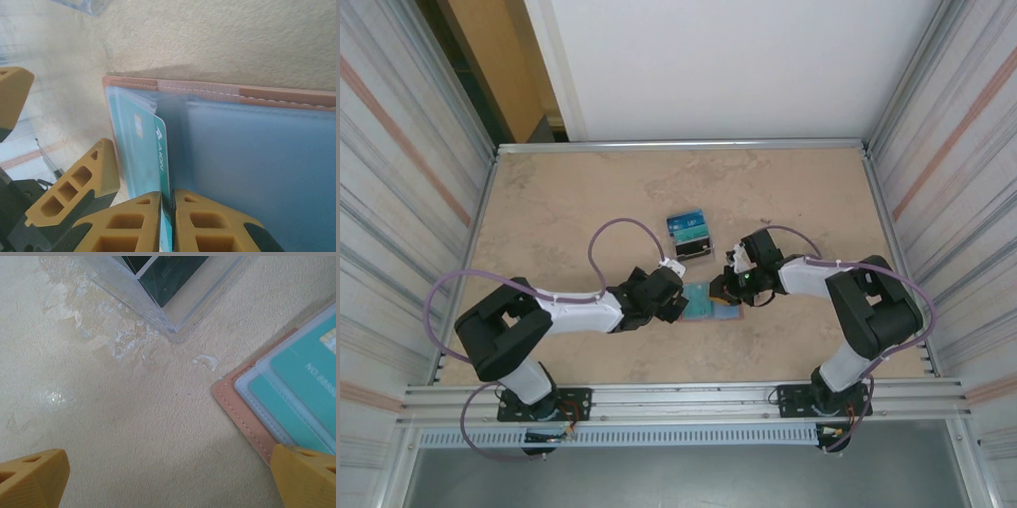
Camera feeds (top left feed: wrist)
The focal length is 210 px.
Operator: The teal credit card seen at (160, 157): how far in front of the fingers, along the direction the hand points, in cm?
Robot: 0.8cm
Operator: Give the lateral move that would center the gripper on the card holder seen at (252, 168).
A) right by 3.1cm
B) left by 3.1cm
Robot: A) right by 3.1cm
